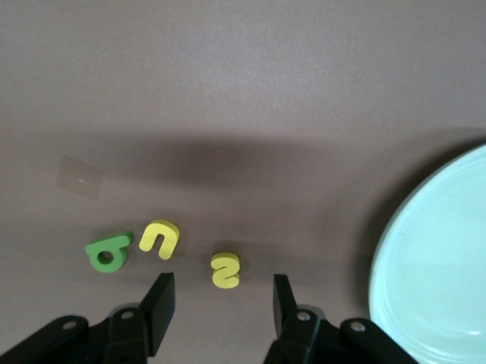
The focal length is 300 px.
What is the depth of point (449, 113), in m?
0.190
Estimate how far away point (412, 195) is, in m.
0.175
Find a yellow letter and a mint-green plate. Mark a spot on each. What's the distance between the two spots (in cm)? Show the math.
Yellow letter: pixel (157, 227), depth ≈ 20.2 cm
Mint-green plate: pixel (427, 283), depth ≈ 21.3 cm
Offset in the image plane ≈ 19.9 cm
Depth offset = 21.3 - 20.2 = 1.1 cm
Distance = √(offset in the image plane² + depth offset²) = √(19.9² + 1.1²) = 19.9 cm
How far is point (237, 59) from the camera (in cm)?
18.3
